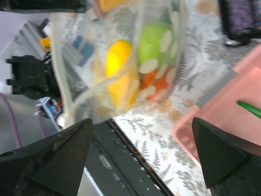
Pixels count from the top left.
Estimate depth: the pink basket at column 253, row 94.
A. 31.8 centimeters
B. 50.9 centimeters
A
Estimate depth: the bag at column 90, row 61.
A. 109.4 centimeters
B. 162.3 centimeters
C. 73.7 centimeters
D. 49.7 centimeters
D
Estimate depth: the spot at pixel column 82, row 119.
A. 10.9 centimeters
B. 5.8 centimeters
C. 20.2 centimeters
C
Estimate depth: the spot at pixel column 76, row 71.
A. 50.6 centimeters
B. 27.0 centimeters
A
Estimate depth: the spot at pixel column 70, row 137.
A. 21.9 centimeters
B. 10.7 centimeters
B
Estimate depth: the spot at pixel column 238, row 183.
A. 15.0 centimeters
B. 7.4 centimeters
B
